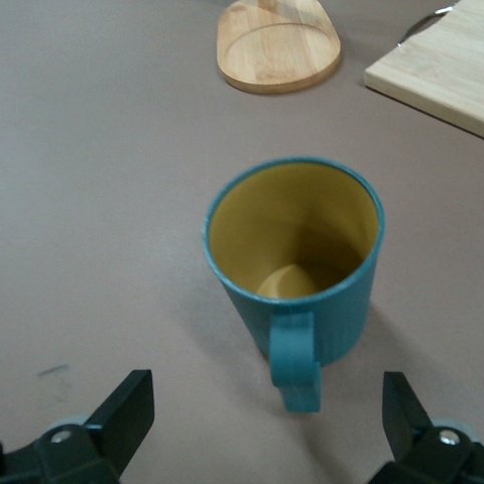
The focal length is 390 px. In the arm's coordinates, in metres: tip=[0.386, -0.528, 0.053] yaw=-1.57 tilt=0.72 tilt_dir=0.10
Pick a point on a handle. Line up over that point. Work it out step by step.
Handle: at (293, 358)
Going straight down, the gripper lands at: (285, 426)
Gap right in the picture: about 0.012 m
Gap up in the picture: about 0.009 m
Picture right, in the arm's axes = (cos(yaw), sin(yaw)) = (cos(-1.57), sin(-1.57)) = (0.001, -1.000)
Picture up, in the arm's axes = (-sin(yaw), cos(yaw)) = (1.000, 0.001)
Move = gap right * picture right + gap up * picture up = 0.012 * (0.001, -1.000) + 0.009 * (1.000, 0.001) = (0.009, -0.012) m
Target = tip + move = (0.386, -0.528) + (0.009, -0.012) = (0.395, -0.540) m
Length of the move = sqrt(0.009^2 + (-0.012)^2) = 0.015 m
Lined up before moving (within 0.02 m)? 0.015 < 0.02, so yes
